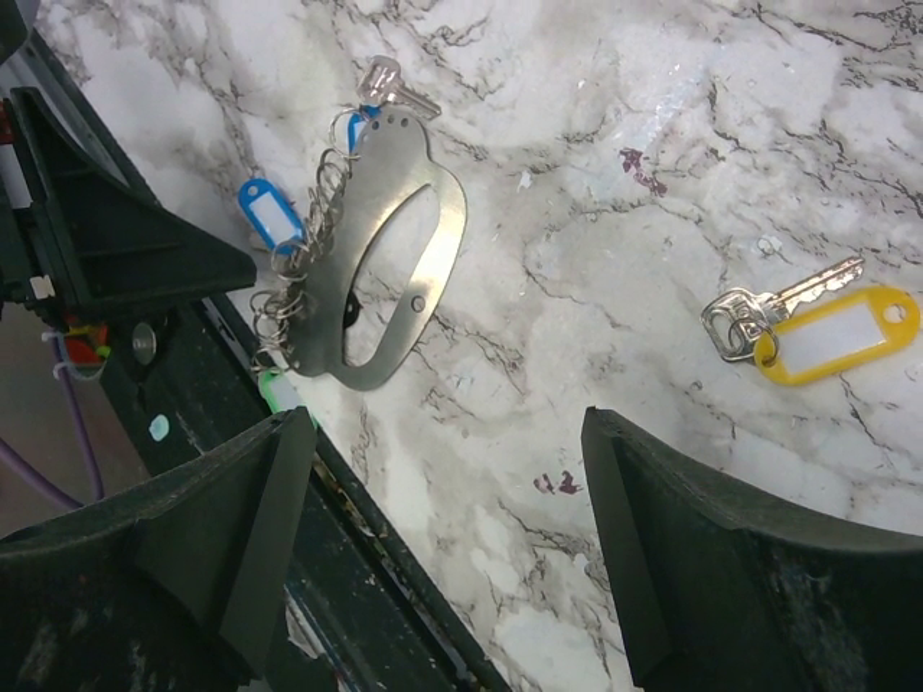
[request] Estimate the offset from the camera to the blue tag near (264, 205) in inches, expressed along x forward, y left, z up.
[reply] (12.5, 4.5, 3.2)
